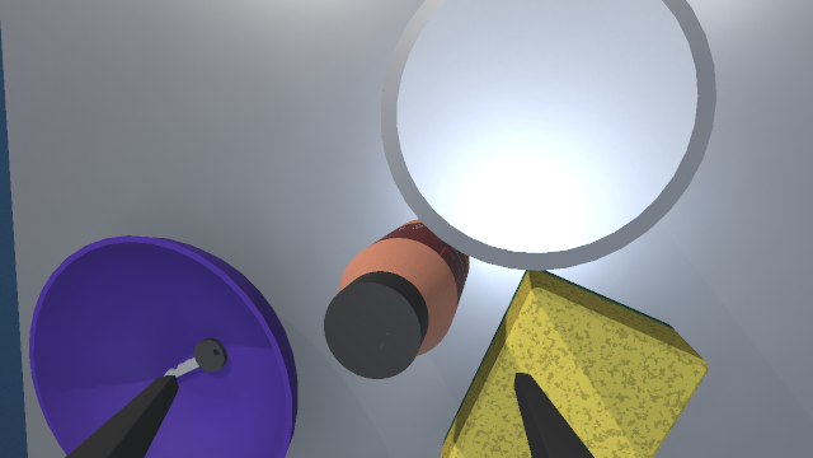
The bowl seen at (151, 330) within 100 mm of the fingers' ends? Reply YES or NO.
NO
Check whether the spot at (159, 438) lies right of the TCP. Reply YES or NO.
NO
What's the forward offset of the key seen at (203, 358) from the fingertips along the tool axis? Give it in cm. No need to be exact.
about 10 cm
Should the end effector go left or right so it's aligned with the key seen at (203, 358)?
left
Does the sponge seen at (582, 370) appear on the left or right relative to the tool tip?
right
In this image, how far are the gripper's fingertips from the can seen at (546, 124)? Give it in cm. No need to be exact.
about 9 cm
